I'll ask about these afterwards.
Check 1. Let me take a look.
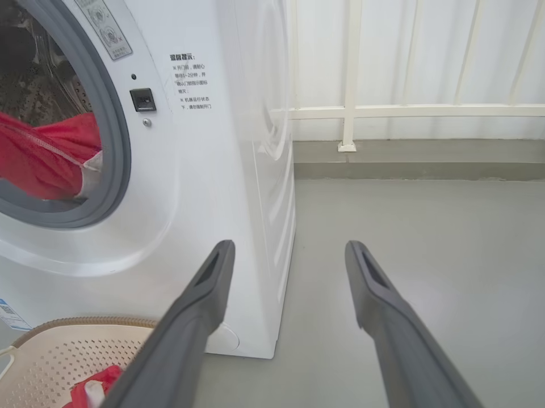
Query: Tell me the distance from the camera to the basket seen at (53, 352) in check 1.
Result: around 18.8 in
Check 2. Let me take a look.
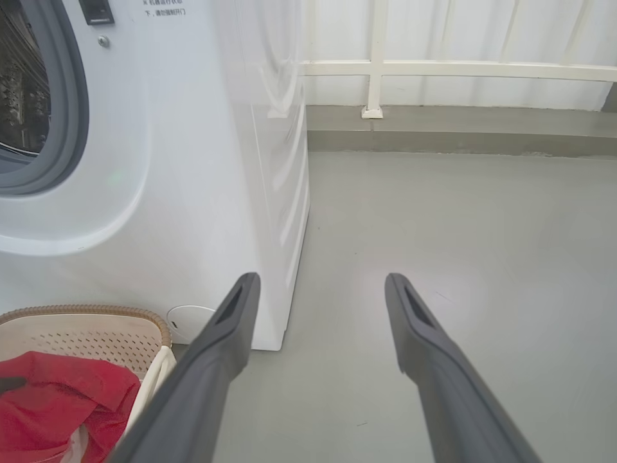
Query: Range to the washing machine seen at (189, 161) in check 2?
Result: around 11.9 in
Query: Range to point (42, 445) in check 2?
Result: around 12.5 in
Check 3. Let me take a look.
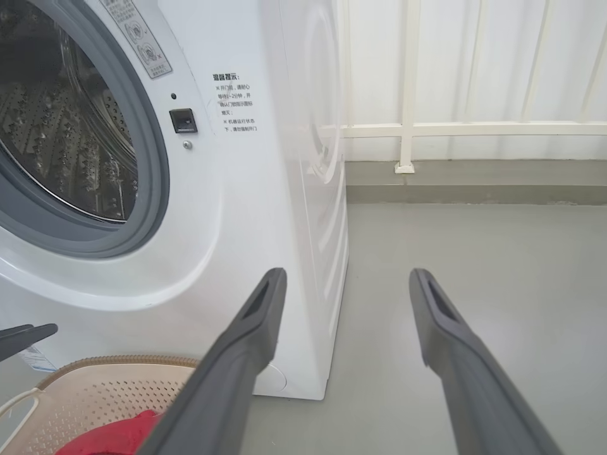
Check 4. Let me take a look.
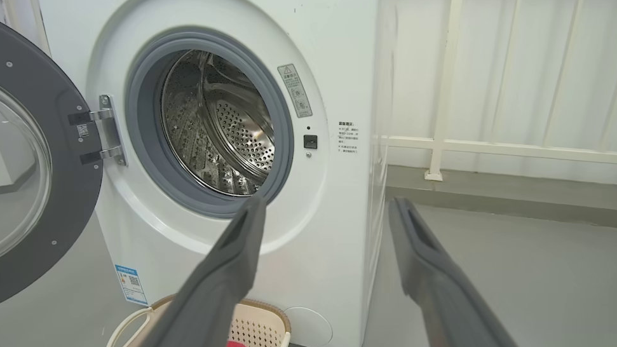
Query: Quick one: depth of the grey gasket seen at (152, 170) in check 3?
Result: around 14.1 in
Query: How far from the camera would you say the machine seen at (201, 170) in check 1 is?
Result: around 12.2 in
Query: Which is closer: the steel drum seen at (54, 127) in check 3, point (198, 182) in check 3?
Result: point (198, 182) in check 3
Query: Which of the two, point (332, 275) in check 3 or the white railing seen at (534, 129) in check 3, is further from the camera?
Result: the white railing seen at (534, 129) in check 3
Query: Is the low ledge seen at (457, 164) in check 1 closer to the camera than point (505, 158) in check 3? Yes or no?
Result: yes
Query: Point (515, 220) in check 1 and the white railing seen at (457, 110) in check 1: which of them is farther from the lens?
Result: the white railing seen at (457, 110) in check 1
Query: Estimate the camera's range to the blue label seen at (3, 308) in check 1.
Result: around 22.1 in
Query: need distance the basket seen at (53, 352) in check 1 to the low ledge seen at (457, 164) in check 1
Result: around 51.5 in
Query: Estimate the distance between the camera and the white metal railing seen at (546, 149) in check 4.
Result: around 48.2 in
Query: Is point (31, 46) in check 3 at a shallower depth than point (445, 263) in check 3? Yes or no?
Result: yes
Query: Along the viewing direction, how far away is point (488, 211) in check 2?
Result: around 32.6 in
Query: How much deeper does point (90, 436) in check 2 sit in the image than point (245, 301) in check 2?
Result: around 10.7 in
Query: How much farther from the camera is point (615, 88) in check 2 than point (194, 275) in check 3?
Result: 29.7 in
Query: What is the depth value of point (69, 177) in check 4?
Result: around 22.4 in
